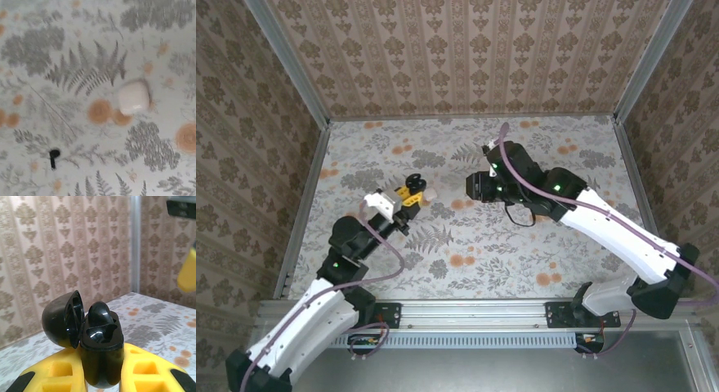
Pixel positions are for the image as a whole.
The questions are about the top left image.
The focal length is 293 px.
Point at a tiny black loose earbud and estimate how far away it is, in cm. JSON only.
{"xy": [54, 157], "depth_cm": 46.3}
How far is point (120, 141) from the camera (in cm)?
42.4
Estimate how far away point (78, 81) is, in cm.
48.6
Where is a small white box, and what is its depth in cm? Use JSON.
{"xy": [133, 97], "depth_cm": 41.0}
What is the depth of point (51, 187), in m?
0.456
